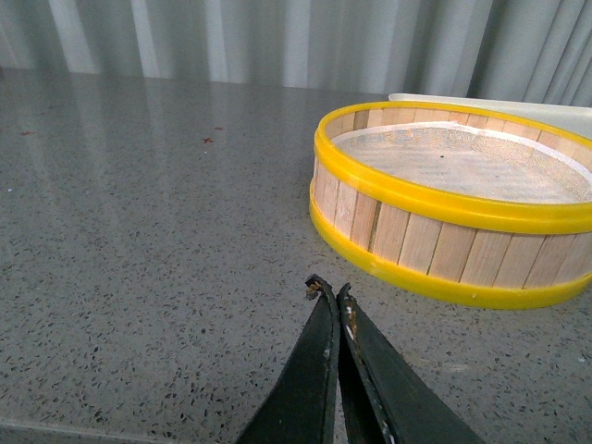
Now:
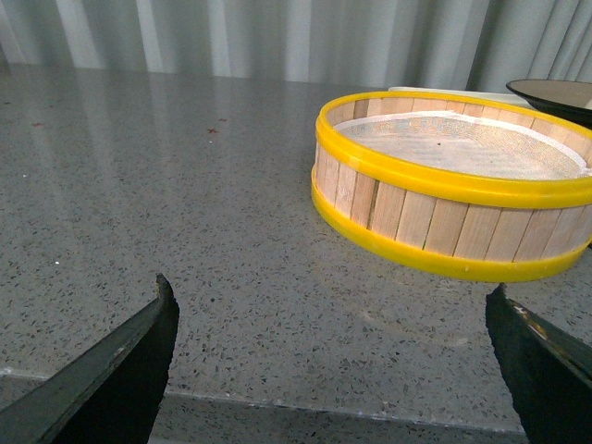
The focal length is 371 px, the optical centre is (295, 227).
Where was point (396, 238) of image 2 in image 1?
[399, 262]
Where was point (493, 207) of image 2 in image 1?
[503, 233]
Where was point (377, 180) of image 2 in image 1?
[379, 201]
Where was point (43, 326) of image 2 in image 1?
[18, 363]
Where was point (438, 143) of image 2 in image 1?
[441, 156]
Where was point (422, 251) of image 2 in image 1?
[426, 276]
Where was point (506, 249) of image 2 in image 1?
[516, 275]
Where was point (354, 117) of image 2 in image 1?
[354, 128]
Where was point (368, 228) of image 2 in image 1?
[369, 251]
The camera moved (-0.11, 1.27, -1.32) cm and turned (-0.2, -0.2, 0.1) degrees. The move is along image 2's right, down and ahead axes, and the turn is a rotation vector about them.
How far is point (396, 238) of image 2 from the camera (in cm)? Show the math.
In image 1: (399, 262)
Lens distortion: small
Without the rotation = (399, 262) rotated by (0.2, 0.2, -0.1) degrees = (400, 261)
Disparity in y = 261 - 238 = 23 px
Pixels from centre = 261 - 227 = 34 px
Depth = (focal length * move down - pixels from centre * move ahead) / disparity = (371 * 1.27 - 34 * (-1.32)) / 23 = (471.17 - (-44.88)) / 23 = 516.05 / 23 = 22.4 cm
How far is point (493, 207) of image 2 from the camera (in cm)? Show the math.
In image 1: (503, 233)
Lens distortion: small
Without the rotation = (503, 233) rotated by (0.2, 0.2, -0.1) degrees = (505, 231)
Disparity in y = 231 - 207 = 24 px
Pixels from centre = 231 - 227 = 4 px
Depth = (focal length * move down - pixels from centre * move ahead) / disparity = (371 * 1.27 - 4 * (-1.32)) / 24 = (471.17 - (-5.28)) / 24 = 476.45 / 24 = 19.9 cm
